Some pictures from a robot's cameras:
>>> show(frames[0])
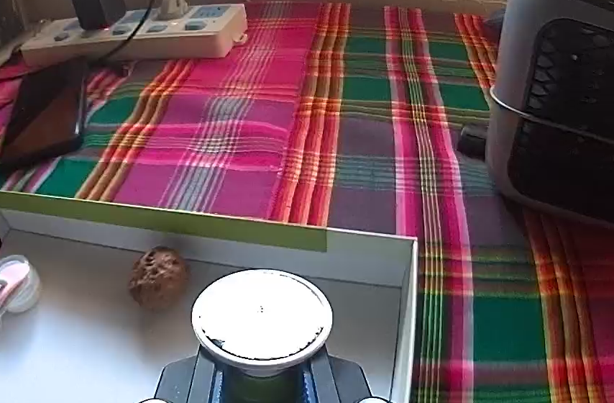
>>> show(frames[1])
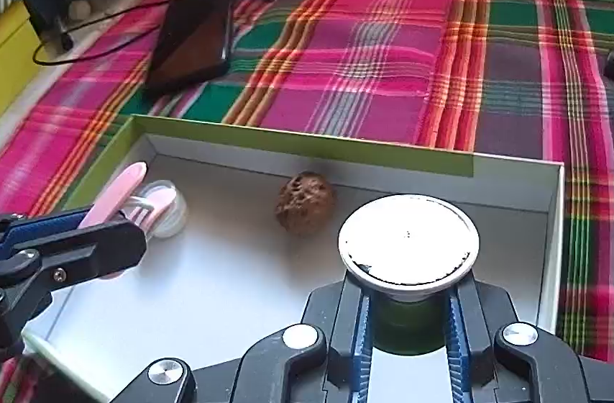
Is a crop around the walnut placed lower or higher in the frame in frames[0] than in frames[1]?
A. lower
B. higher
A.
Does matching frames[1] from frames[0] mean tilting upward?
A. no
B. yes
A.
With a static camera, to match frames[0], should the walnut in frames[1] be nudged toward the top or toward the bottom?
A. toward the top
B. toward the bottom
B.
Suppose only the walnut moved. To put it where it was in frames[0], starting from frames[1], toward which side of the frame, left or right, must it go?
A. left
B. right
A.
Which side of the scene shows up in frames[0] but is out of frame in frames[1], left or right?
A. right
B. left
A.
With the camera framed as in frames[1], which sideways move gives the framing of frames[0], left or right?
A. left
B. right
B.
